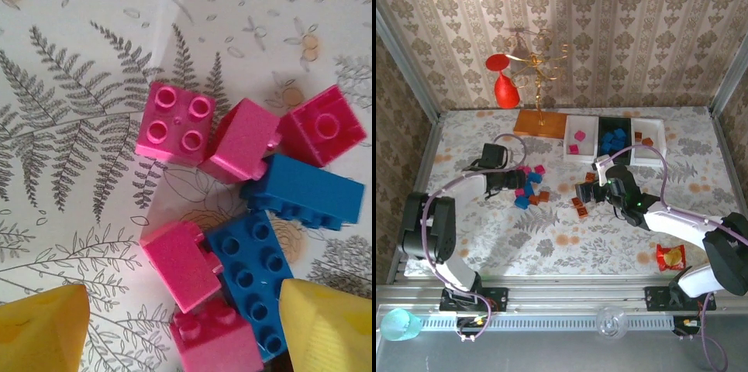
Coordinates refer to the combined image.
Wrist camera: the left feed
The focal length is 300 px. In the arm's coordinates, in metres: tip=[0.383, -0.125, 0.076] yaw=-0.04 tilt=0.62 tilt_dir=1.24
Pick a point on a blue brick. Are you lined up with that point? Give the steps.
Blue brick: at (253, 283)
Going straight down, the gripper lands at: (170, 282)
Error right in the picture ≈ 0.039 m
Error up in the picture ≈ -0.003 m
Picture right, in the arm's axes = (cos(yaw), sin(yaw)) = (cos(-0.04), sin(-0.04)) = (0.999, -0.040)
Picture up, in the arm's axes = (-sin(yaw), cos(yaw)) = (0.040, 0.999)
Move = error right * picture right + error up * picture up = 0.039 * (0.999, -0.040) + (-0.003) * (0.040, 0.999) = (0.039, -0.005) m
Goal = tip + move = (0.383, -0.125) + (0.039, -0.005) = (0.422, -0.130) m
Length of the move = sqrt(0.039^2 + (-0.005)^2) = 0.039 m
Lined up (within 0.02 m)? 0.039 >= 0.02, so no
